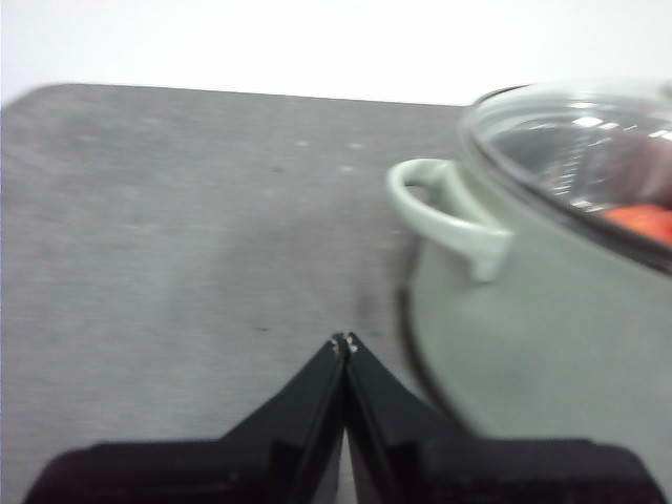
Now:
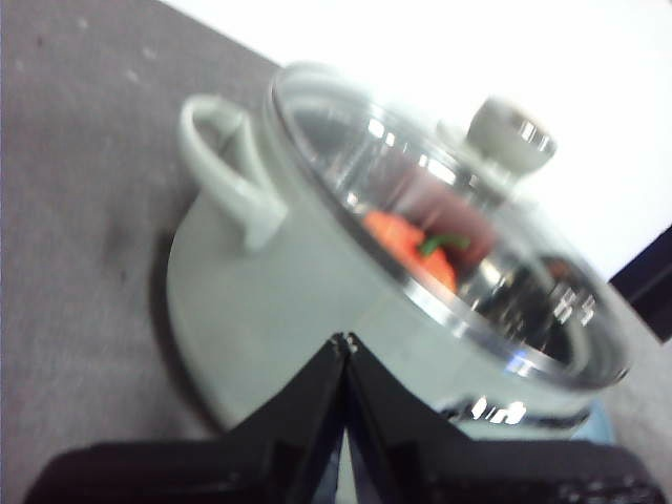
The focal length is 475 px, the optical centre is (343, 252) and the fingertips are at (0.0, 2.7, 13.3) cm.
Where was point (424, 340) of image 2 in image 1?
out of view
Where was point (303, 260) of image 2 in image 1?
[543, 278]
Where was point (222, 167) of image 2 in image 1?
[434, 212]
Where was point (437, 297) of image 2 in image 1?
out of view
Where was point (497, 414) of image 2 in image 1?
out of view
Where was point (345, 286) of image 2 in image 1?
[601, 293]
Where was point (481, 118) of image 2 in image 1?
out of view
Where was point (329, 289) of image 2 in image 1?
[581, 301]
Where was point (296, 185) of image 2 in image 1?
[514, 208]
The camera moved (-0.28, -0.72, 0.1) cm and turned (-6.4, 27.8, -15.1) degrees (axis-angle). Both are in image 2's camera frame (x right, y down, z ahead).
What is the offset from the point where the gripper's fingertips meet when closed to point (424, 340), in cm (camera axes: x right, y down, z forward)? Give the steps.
In image 1: out of view, so can't triangulate
Depth ≈ 17.8 cm
Right of the camera = (x − centre x) × depth / focal length = (424 − 343) × 17.8 / 475 = 3.0 cm
Down from the camera = (y − centre y) × depth / focal length = (340 − 252) × 17.8 / 475 = 3.3 cm
From the fingertips = (right, down, depth) − fingertips = (3.0, 3.3, 17.8) − (0.0, 2.7, 13.3) = (3.0, 0.6, 4.5) cm
Between the fingers? no
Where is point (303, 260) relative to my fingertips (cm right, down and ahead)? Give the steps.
In image 1: (543, 278)
Lens distortion: small
Corrected for the turn = (543, 278) rotated by (6.4, -27.8, 15.1) degrees = (298, 243)
Shift in y = 243 − 260 = -17 px
Pixels from centre = 243 − 252 = -9 px
Depth = (focal length × move down − pixels from centre × move ahead) / shift = (475 × (-0.72) − (-9) × 0.1) / (-17) = (-342 − (-0.9)) / (-17) = -341.1 / (-17) = 20.1 cm
Right of the camera = (x − centre x) × depth / focal length = (303 − 343) × 20.1 / 475 = -1.7 cm
Down from the camera = (y − centre y) × depth / focal length = (260 − 252) × 20.1 / 475 = 0.3 cm
From the fingertips = (right, down, depth) − fingertips = (-1.7, 0.3, 20.1) − (0.0, 2.7, 13.3) = (-1.7, -2.4, 6.8) cm
Between the fingers? no
